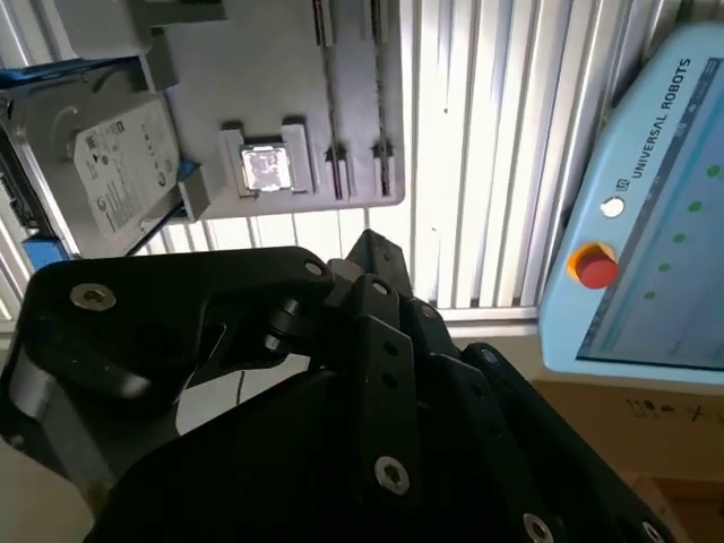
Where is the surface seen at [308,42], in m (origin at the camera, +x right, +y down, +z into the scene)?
(-0.036, -0.156, 0.303)

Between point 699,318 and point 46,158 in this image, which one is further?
point 699,318

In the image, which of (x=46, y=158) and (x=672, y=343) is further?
(x=672, y=343)

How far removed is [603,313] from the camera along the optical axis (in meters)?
0.393

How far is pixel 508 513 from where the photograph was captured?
0.063m

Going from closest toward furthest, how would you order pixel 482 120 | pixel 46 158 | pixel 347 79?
pixel 46 158 < pixel 347 79 < pixel 482 120

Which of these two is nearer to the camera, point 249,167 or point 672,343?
point 249,167

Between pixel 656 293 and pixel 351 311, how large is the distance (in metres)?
0.377

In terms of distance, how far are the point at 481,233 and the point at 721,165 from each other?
17.7cm

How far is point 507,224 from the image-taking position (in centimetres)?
38.3

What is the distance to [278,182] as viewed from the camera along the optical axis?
1.133 feet

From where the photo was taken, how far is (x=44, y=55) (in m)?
0.318

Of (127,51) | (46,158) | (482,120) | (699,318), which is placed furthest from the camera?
(699,318)

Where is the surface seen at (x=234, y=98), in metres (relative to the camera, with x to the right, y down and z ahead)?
(-0.092, -0.125, 0.324)

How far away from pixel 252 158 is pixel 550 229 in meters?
0.255

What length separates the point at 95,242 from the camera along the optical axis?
24.2 cm

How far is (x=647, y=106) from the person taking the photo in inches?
11.79

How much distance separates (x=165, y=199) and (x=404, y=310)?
0.254m

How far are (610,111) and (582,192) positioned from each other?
0.061 metres

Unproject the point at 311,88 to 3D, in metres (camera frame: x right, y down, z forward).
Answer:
(-0.035, -0.130, 0.319)

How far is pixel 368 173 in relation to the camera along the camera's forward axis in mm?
349

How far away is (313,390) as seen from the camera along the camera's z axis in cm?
8.1
